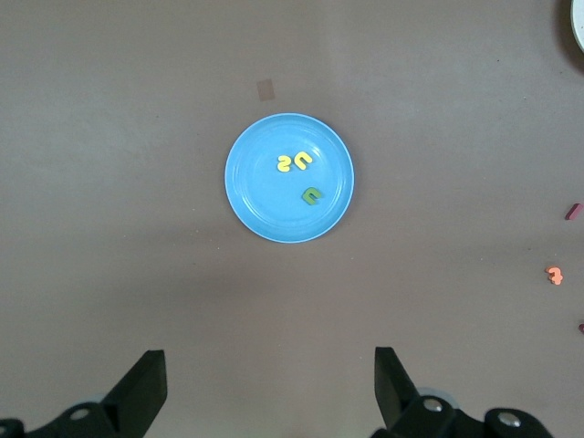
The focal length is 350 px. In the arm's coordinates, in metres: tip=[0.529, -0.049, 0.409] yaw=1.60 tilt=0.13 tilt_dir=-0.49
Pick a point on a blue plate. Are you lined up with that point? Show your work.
Blue plate: at (288, 204)
Spot straight below the gripper: (305, 210)
Gap right in the picture ≈ -0.027 m
Gap up in the picture ≈ 0.010 m
Picture right, in the arm's axes = (cos(yaw), sin(yaw)) = (cos(1.60), sin(1.60)) = (-0.029, 1.000)
Picture up, in the arm's axes = (-sin(yaw), cos(yaw)) = (-1.000, -0.029)
Move = gap right × picture right + gap up × picture up = -0.027 × (-0.029, 1.000) + 0.010 × (-1.000, -0.029) = (-0.009, -0.027) m
New position = tip + move = (0.529, -0.049) + (-0.009, -0.027) = (0.520, -0.076) m
Distance to move = √((-0.009)² + (-0.027)²) = 0.028 m
Lined up (within 0.02 m)? 0.028 ≥ 0.02, so no
